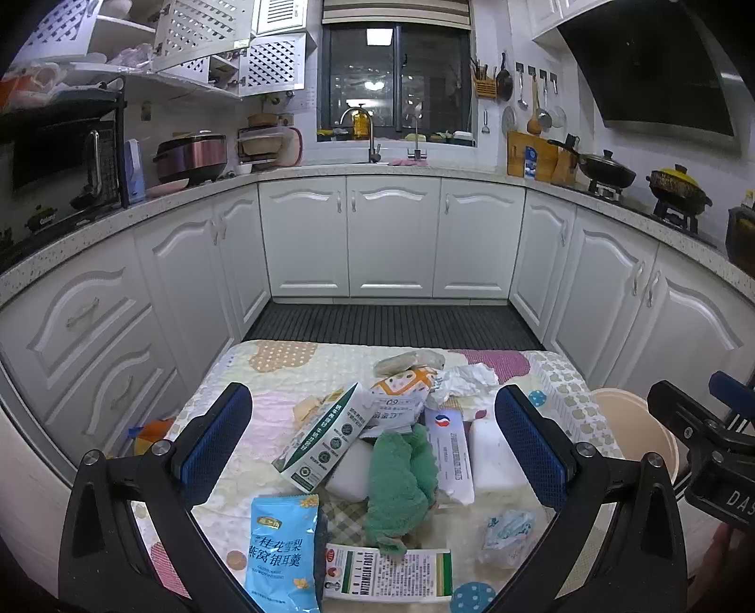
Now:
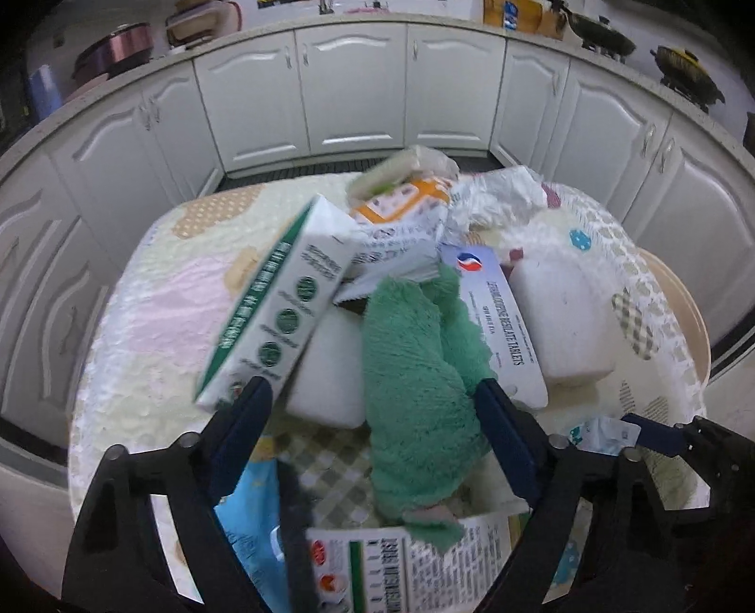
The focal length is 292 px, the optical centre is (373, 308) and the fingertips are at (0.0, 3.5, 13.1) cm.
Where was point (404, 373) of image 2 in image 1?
[386, 472]
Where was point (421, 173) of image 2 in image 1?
[419, 365]
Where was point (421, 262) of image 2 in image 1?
[404, 423]
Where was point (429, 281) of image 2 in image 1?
[406, 433]
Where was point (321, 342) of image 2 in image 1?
[350, 455]
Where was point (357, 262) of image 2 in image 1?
[375, 417]
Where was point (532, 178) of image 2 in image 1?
[487, 369]
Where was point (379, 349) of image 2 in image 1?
[377, 460]
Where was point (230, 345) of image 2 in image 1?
[306, 449]
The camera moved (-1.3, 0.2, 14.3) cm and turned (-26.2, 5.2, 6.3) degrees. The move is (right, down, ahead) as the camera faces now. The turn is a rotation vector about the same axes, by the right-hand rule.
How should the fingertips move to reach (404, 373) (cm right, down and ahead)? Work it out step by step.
Match in image 1: (386, 472)
Lens distortion: too large to triangulate
Depth by eye ≈ 11.0 cm
Right of the camera = (x - centre x) × depth / focal length = (404 - 373) × 11.0 / 292 = 1.2 cm
Down from the camera = (y - centre y) × depth / focal length = (373 - 308) × 11.0 / 292 = 2.4 cm
Offset = (right, down, depth) - fingertips = (1.2, 2.4, 11.0) - (0.0, 3.5, 13.1) = (1.2, -1.1, -2.1) cm
Between the fingers? maybe
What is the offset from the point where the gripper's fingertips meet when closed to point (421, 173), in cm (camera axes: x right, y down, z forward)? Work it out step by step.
Match in image 1: (419, 365)
Lens distortion: too large to triangulate
Depth by eye ≈ 18.4 cm
Right of the camera ≈ 3.3 cm
Down from the camera ≈ -9.3 cm
Offset = (right, down, depth) - fingertips = (3.3, -9.3, 18.4) - (0.0, 3.5, 13.1) = (3.3, -12.8, 5.3) cm
Between the fingers? no
